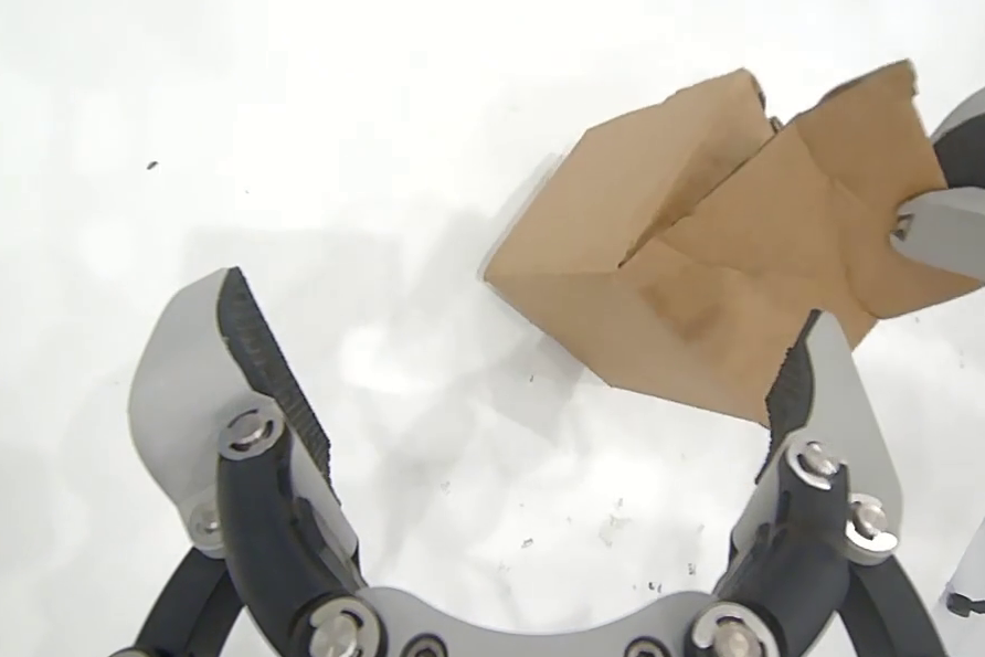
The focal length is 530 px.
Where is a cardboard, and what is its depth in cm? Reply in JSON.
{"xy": [680, 245], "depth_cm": 13.2}
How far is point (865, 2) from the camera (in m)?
0.35
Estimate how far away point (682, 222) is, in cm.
13.1
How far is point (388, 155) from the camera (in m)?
0.21
